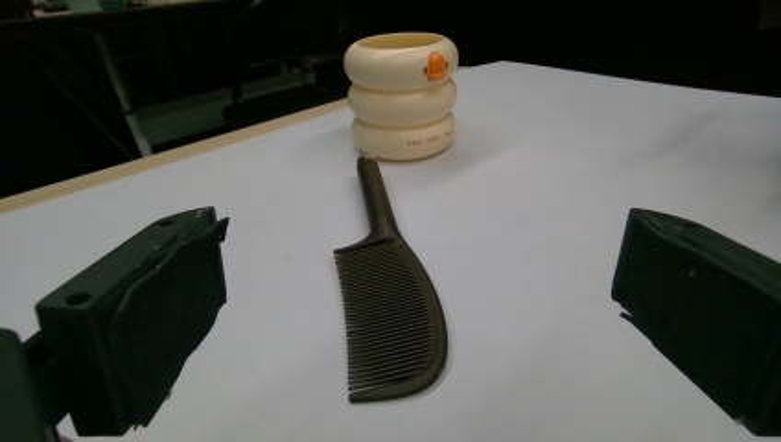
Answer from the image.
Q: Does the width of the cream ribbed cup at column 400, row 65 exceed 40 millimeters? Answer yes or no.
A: yes
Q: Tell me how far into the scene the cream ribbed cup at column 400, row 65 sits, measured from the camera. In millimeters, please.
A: 325 millimeters from the camera.
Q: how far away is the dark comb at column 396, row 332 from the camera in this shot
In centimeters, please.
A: The depth is 20 centimeters.
